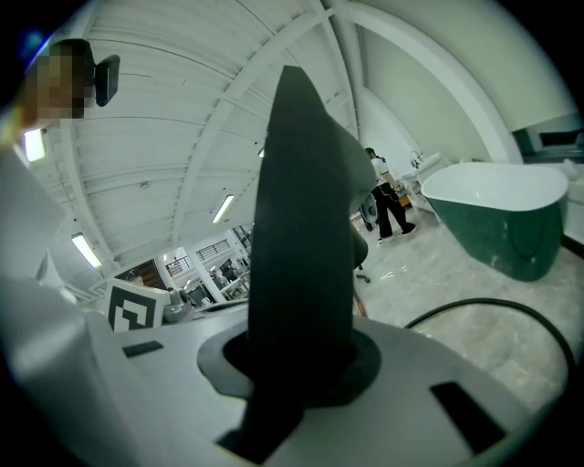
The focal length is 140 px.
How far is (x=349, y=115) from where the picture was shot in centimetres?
290.5

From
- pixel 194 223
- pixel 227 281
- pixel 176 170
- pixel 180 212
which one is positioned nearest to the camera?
pixel 176 170

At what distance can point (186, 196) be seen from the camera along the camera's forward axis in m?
2.233

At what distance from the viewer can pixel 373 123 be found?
234.4cm

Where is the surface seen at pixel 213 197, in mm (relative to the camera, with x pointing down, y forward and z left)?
(-948, 3166, 2011)

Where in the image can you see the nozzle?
(301, 228)

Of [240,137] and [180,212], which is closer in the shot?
[240,137]

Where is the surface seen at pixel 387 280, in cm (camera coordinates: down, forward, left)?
(49.6, 127.6, -102.0)

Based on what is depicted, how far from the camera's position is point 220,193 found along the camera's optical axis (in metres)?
3.227

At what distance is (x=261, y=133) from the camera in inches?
88.32

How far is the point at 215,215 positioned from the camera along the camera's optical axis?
3.502 metres

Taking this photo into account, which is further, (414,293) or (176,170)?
(176,170)

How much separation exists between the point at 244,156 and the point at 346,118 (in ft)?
10.206

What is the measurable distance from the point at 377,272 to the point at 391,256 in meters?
0.319

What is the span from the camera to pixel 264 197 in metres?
0.060

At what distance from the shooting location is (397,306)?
912mm

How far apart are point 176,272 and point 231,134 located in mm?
4166

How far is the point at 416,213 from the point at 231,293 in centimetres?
532.4
